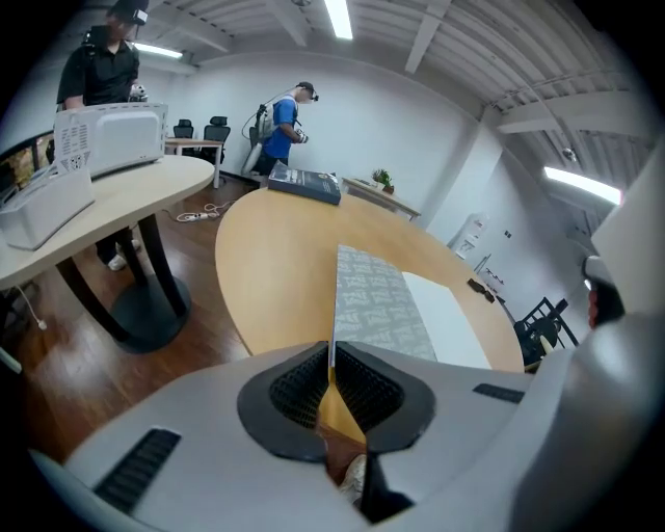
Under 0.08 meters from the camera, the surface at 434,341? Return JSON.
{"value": false}
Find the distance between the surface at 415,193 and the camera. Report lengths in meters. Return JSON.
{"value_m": 2.36}
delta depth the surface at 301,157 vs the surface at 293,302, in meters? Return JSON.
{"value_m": 2.19}
